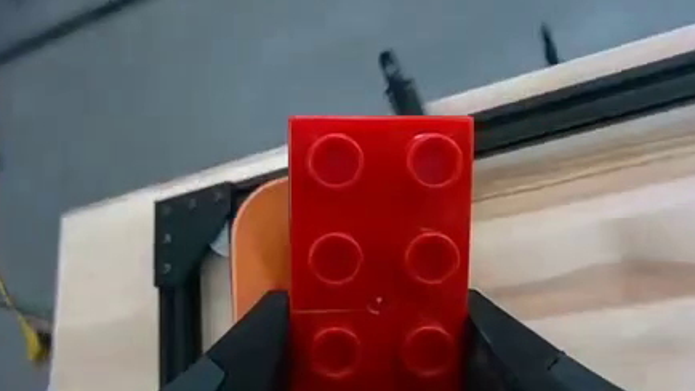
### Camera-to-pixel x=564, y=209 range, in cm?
28.5

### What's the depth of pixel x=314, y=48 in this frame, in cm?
151.9

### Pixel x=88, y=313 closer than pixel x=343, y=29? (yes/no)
yes

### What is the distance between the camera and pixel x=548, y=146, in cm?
30.0

